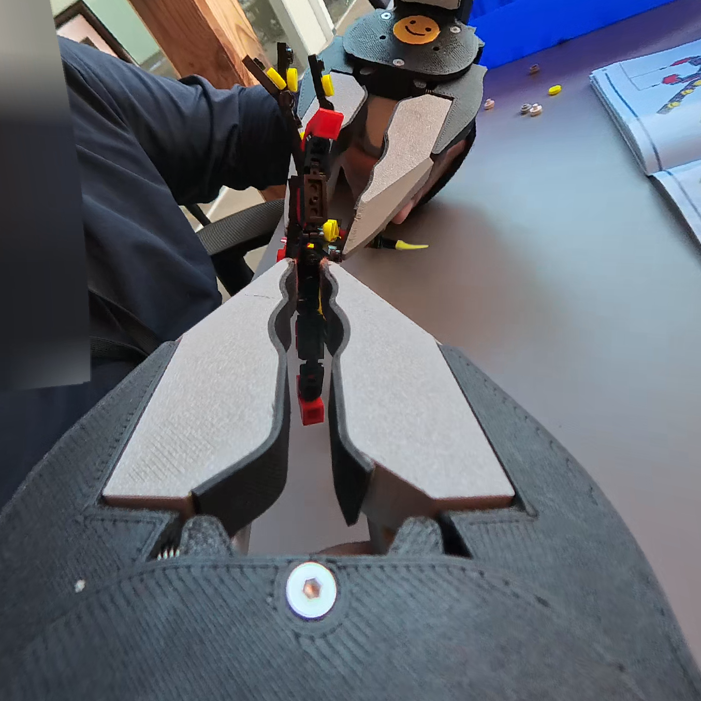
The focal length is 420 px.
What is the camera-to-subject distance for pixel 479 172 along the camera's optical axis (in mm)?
306

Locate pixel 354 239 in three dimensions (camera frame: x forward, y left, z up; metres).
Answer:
(0.186, -0.001, 0.052)

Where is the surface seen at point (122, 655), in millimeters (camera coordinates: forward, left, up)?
(46, 25, -32)

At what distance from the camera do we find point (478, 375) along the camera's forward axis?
0.301ft

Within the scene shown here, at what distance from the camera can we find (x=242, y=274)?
628 millimetres

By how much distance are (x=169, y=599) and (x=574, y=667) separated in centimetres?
4.5

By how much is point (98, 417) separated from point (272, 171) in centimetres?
42.8

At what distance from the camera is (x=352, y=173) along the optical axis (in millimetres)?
261

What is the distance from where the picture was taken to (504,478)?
73mm

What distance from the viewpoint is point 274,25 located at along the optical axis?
12.907 ft

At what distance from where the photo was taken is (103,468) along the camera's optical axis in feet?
0.219

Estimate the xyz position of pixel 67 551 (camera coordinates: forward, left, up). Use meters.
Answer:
(0.057, 0.039, -0.027)

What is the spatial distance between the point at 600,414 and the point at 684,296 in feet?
0.215

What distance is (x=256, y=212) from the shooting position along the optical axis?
56.2 cm

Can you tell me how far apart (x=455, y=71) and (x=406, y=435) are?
0.692 ft

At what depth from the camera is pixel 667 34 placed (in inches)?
11.96

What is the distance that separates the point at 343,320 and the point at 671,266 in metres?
0.174
